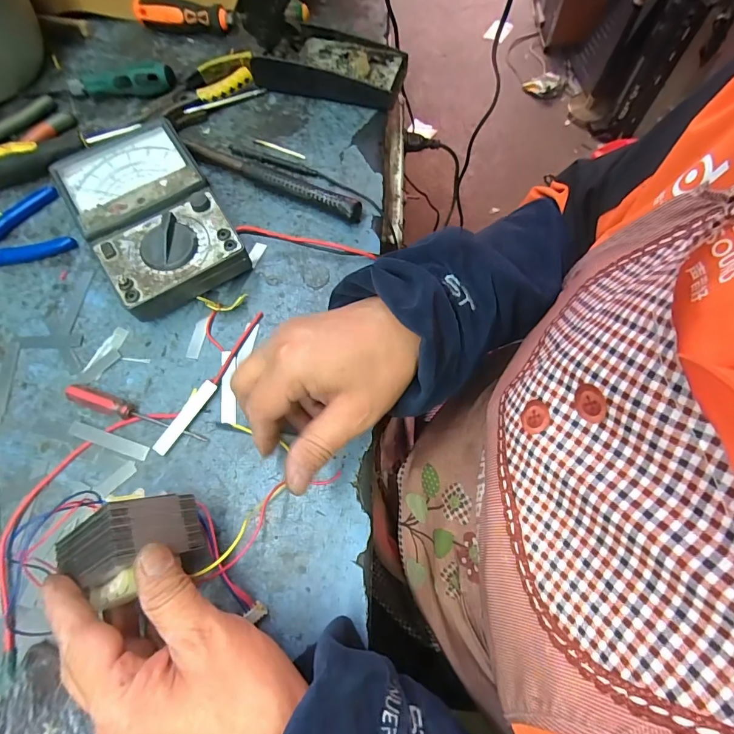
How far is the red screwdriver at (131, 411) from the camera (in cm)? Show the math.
Edges: (66, 389), (207, 440)
True size parallel to the image plane ≈ 12.0 cm
Size in the image = sqrt((207 - 66)^2 + (440 - 389)^2) = 150 px
Focal length ≈ 410 px
Distance = focal length * true size / size in the image = 410 * 12.0 / 150 = 32.8 cm
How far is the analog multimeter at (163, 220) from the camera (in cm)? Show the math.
Edges: (104, 142), (193, 299)
True size parallel to the image plane ≈ 16.5 cm
Size in the image = sqrt((193 - 104)^2 + (299 - 142)^2) = 180 px
Distance = focal length * true size / size in the image = 410 * 16.5 / 180 = 37.6 cm
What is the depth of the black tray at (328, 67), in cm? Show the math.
Edges: (253, 57), (402, 84)
True size parallel to the image plane ≈ 16.8 cm
Size in the image = sqrt((402 - 253)^2 + (84 - 57)^2) = 151 px
Distance = focal length * true size / size in the image = 410 * 16.8 / 151 = 45.6 cm
